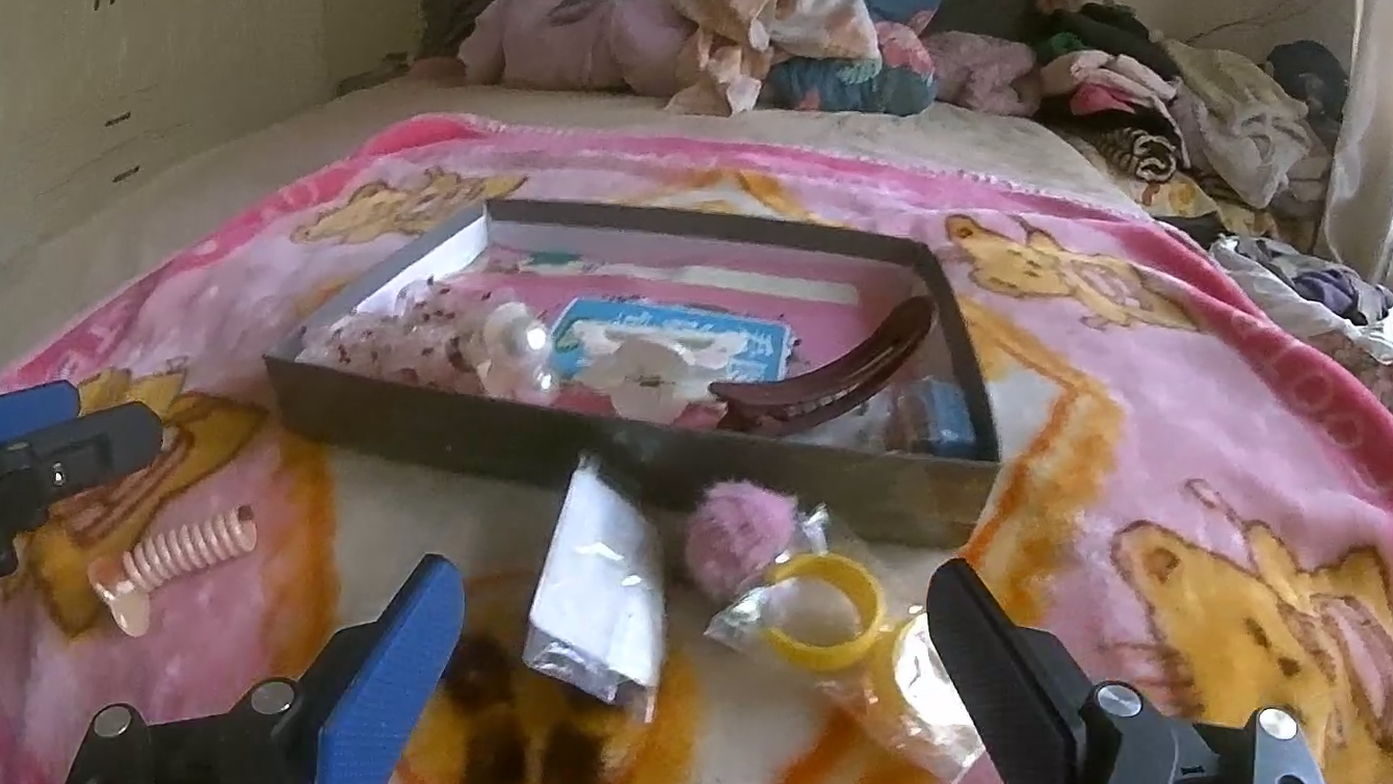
Operator: gripper aperture needed for the pink pompom at x=743, y=526? Round it.
Robot: 3 cm
Operator: Could you tell me how far apart the fleecy blanket at x=1211, y=512 and the pink pompom at x=743, y=526 really are?
Options: 22 cm | 44 cm
Robot: 22 cm
Operator: How much distance separates the camera from the pink pompom at x=743, y=526?
Options: 26 cm | 38 cm | 12 cm | 18 cm
Robot: 18 cm
